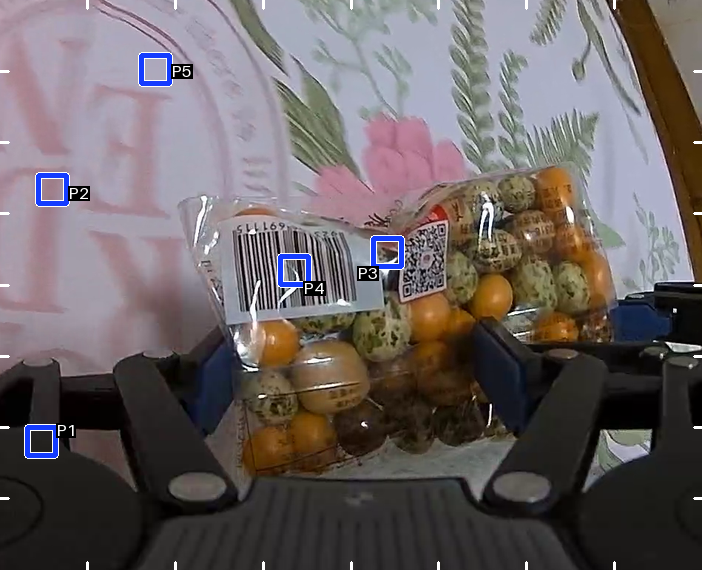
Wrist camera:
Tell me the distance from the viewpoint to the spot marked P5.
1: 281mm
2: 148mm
1: 281mm
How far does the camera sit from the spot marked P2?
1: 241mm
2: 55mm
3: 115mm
1: 241mm
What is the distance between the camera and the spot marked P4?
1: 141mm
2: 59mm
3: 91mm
1: 141mm
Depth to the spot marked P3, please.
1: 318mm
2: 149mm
2: 149mm
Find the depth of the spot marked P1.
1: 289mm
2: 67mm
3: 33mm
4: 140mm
2: 67mm
